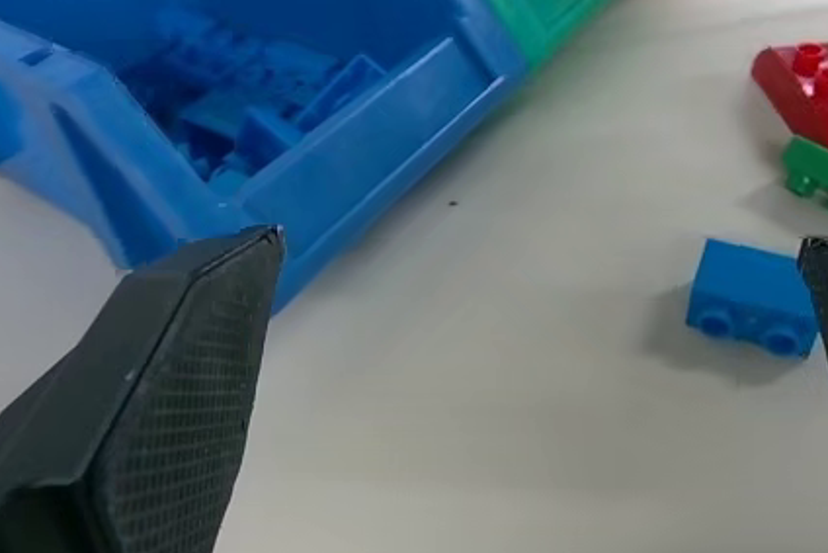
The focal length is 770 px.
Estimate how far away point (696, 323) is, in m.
0.200
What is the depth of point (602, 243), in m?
0.232
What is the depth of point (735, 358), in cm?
19.7
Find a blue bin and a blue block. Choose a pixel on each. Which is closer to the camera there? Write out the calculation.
Blue bin: at (198, 45), depth ≈ 29.4 cm
Blue block: at (748, 294), depth ≈ 19.4 cm
Compare the depths: 19.4 < 29.4
Closer: blue block
